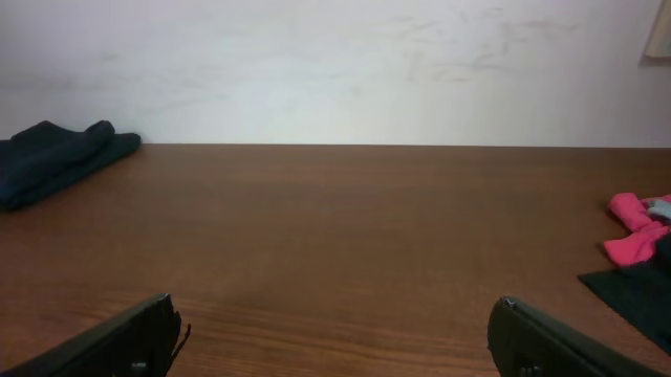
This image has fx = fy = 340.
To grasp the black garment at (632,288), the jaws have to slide right.
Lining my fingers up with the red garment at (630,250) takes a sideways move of 28.7cm to the right.
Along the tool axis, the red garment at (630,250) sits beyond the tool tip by 20.2cm.
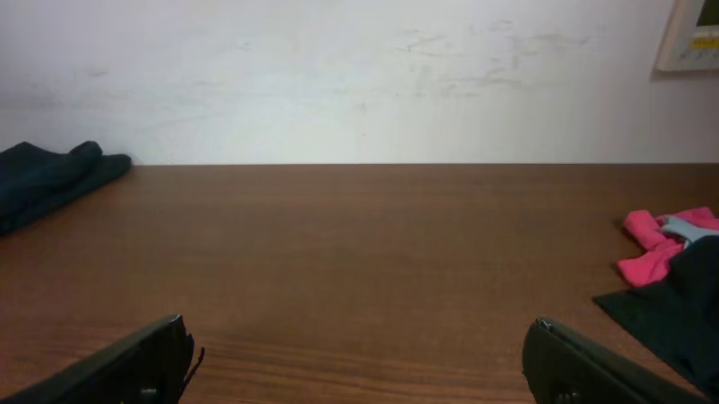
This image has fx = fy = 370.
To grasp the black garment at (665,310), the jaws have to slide right.
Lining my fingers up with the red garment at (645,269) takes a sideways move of 27.0cm to the right.
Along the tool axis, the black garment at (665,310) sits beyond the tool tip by 16.8cm.
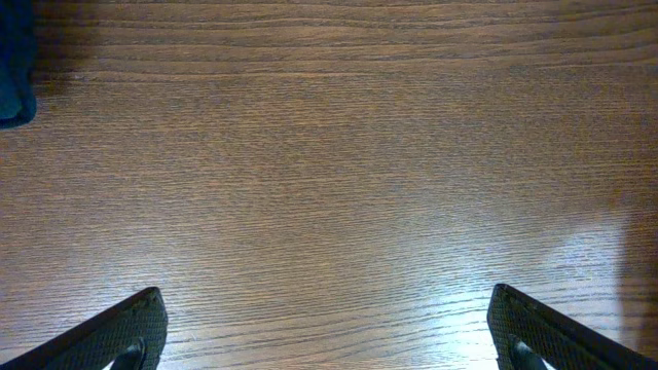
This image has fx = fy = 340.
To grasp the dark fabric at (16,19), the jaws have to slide left.
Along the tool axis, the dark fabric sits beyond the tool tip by 8.6cm.
